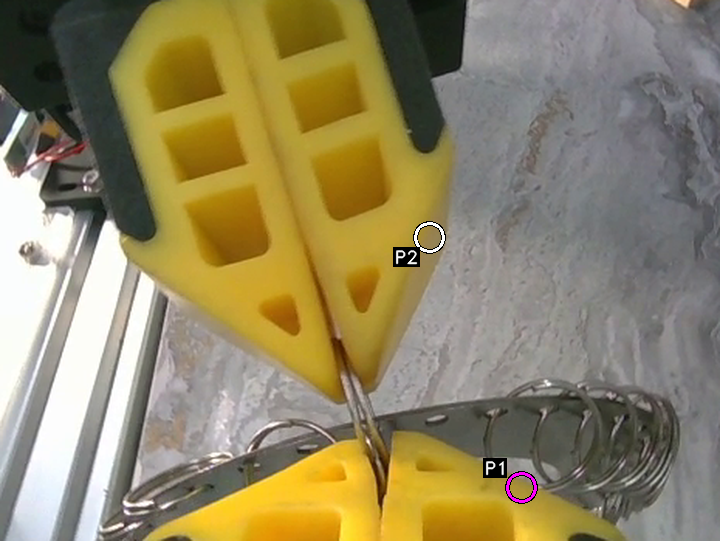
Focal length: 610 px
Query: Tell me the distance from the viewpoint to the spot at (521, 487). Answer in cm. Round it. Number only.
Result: 7
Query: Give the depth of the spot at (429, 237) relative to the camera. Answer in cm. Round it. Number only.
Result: 9
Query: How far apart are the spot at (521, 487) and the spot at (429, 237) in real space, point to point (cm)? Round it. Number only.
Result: 4
